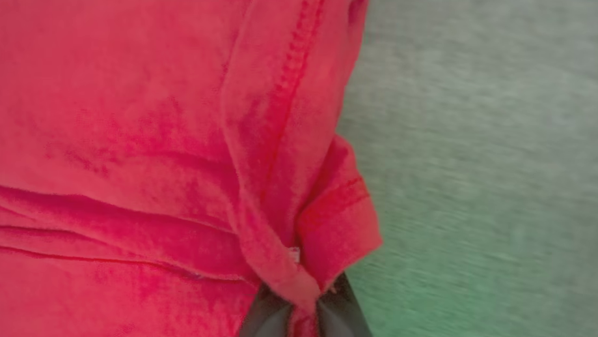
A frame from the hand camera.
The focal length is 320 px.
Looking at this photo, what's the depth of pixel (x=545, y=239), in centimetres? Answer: 9.5 centimetres
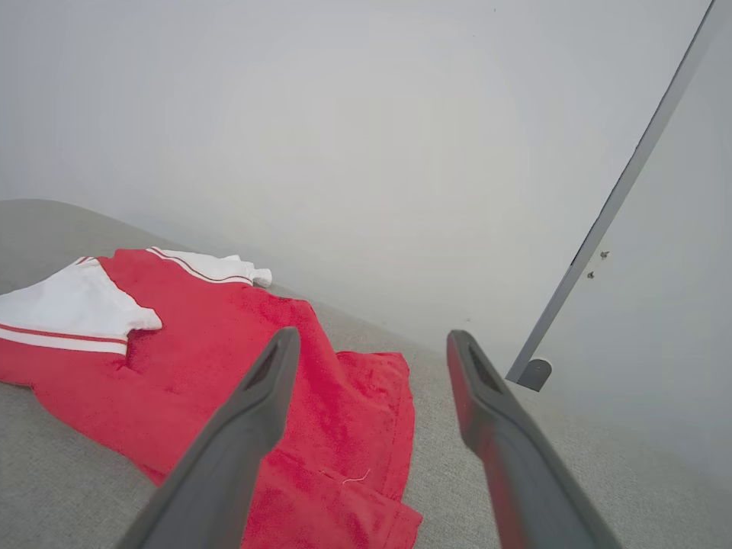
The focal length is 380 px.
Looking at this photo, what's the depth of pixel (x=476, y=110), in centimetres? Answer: 48.7 centimetres
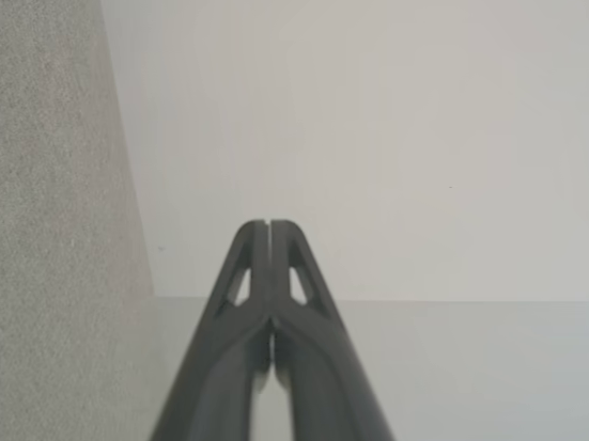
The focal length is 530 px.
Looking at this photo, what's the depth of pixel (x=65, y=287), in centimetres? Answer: 29.2 centimetres
